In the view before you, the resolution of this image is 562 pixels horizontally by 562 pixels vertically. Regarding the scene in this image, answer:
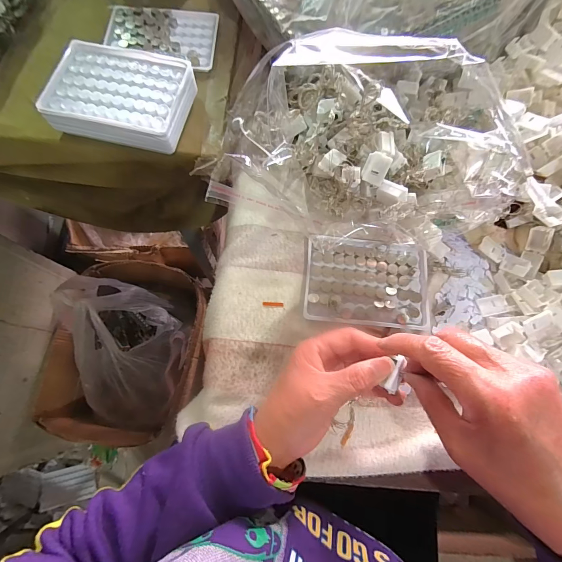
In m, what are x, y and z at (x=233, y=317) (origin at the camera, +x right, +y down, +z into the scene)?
(-0.049, 0.037, 0.322)

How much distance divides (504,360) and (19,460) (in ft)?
3.174

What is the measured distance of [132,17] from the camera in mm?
382

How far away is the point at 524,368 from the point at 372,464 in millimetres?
168

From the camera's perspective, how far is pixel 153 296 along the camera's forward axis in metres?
0.730

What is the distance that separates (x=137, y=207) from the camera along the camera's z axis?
43.2cm

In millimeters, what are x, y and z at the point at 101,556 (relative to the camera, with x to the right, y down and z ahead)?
(-133, 203, 230)

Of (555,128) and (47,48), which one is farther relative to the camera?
(47,48)

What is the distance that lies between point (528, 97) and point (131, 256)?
84.2 cm

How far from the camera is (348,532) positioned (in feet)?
0.875

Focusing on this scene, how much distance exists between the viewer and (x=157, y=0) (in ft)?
1.326

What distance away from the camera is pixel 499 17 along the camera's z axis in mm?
328

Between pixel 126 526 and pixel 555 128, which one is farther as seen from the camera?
pixel 555 128

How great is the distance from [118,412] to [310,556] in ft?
2.105

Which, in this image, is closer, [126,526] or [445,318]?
[126,526]

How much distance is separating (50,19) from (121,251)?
540mm

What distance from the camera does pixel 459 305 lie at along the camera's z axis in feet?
1.109

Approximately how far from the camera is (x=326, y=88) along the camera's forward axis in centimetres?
31.1

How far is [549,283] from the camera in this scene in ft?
1.049

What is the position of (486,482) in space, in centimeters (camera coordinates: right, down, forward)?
(11.4, 11.1, 17.3)

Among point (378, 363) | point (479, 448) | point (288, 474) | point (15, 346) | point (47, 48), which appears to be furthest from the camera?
point (15, 346)

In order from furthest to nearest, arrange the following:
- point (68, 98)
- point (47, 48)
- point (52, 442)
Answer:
point (52, 442) → point (47, 48) → point (68, 98)

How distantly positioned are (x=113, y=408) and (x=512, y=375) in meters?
0.788
